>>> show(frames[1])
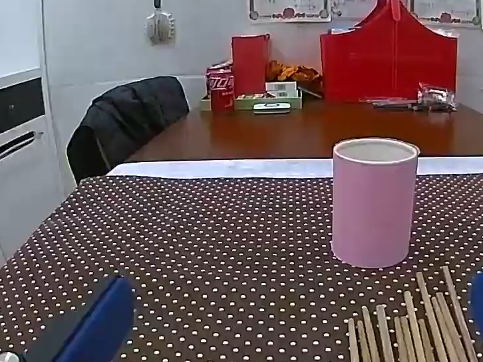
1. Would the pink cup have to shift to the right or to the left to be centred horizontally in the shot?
left
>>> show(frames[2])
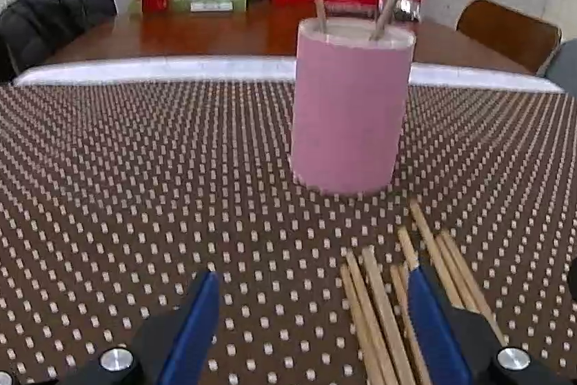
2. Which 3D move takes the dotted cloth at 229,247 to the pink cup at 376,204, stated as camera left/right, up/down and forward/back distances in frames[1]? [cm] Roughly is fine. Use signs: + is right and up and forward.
(+14, +5, -6)
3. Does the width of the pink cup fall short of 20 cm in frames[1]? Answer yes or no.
yes
